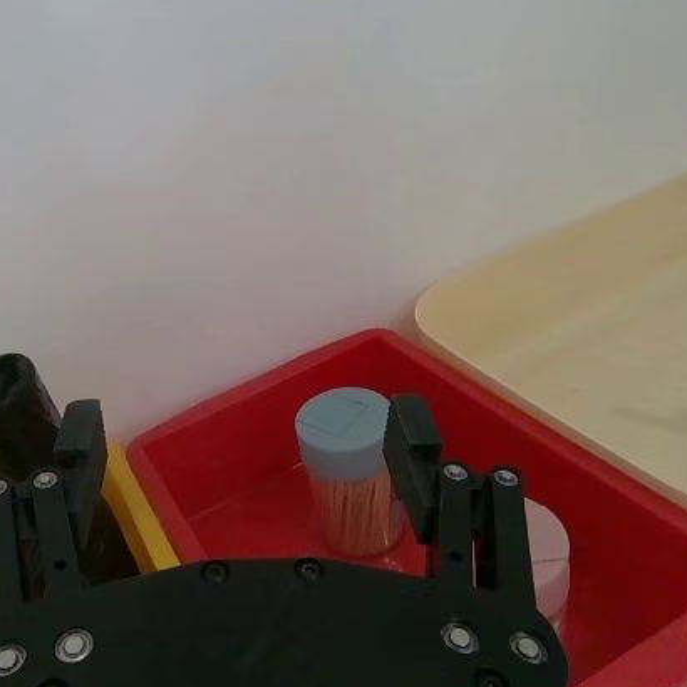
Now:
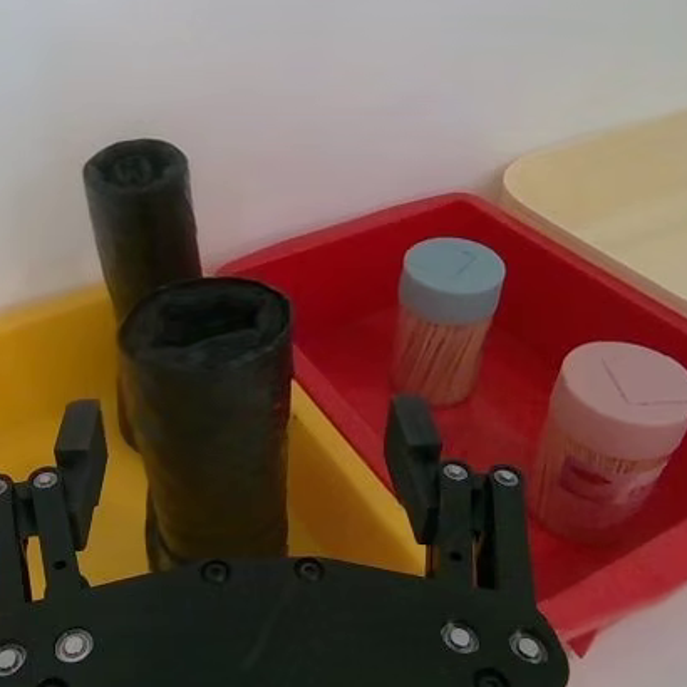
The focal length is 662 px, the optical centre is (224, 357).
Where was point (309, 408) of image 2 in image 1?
hidden
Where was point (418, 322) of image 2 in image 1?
[319, 480]
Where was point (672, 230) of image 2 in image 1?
[628, 325]
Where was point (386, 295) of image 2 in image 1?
hidden
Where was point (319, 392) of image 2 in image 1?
hidden
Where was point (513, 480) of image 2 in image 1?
on the gripper
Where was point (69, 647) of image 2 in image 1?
on the gripper
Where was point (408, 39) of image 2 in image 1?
[283, 204]
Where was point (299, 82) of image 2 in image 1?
[181, 262]
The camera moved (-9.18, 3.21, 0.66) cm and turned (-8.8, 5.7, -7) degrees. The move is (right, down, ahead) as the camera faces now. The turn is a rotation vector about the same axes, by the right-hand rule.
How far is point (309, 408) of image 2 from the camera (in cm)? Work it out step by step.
Match in image 1: hidden, so can't triangulate
Depth by eye ≈ 28.9 cm
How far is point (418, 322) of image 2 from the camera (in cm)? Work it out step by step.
Match in image 1: (319, 480)
Lens distortion: small
With the camera's turn undone = (319, 480) rotated by (8.8, -5.7, 7) degrees = (242, 383)
Disparity in x = 242 - 418 = -176 px
Pixels from centre = 242 - 224 = 18 px
Depth = (focal length × move right - pixels from centre × move ahead) / disparity = (662 × (-9.18) - 18 × 0.66) / (-176) = (-6077.16 - 11.88) / (-176) = -6089.04 / (-176) = 34.6 cm
